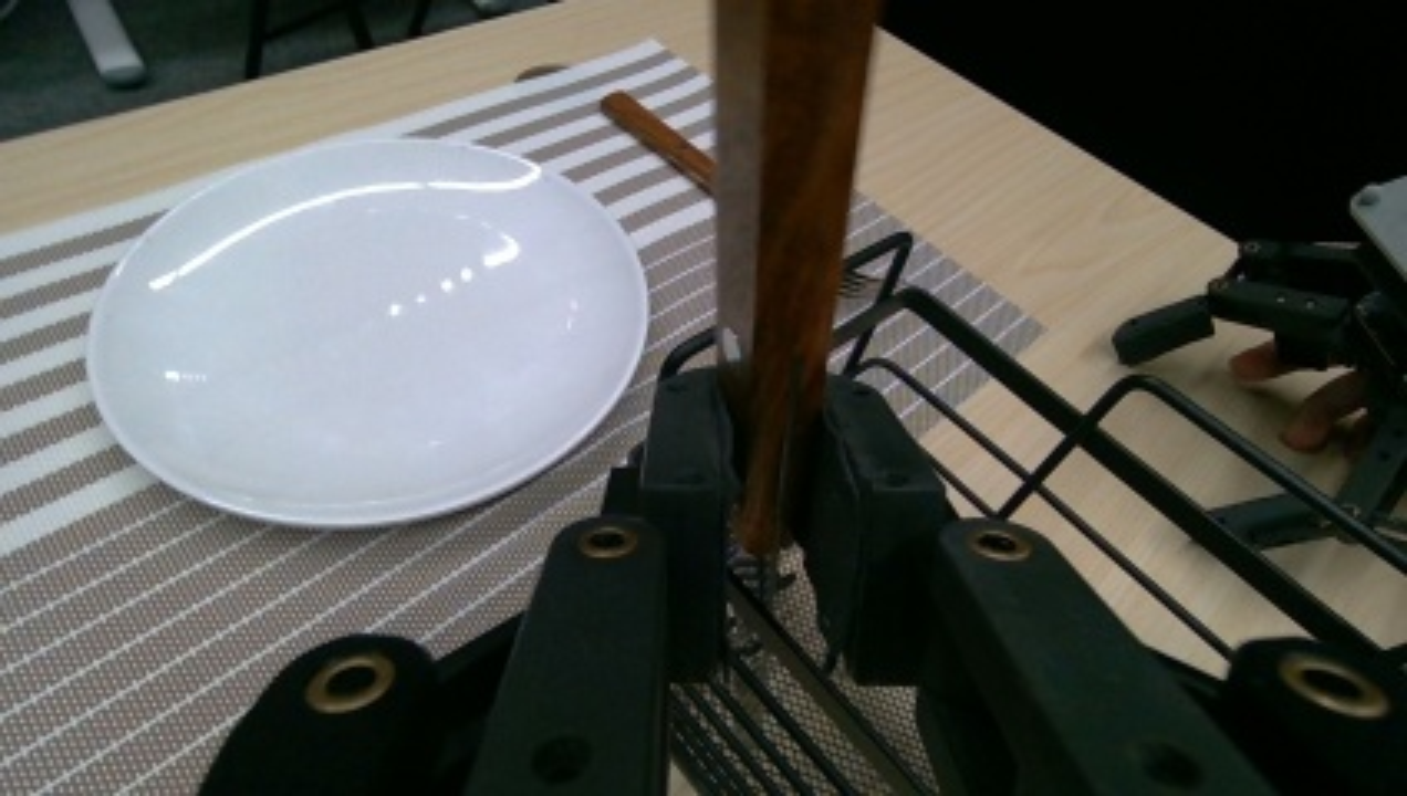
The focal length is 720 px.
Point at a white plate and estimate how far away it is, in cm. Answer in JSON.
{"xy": [373, 313], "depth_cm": 29.0}
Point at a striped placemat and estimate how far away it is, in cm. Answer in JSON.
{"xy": [167, 598], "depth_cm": 22.0}
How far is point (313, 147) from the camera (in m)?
0.355
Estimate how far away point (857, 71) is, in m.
0.065
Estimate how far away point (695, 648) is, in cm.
8.0
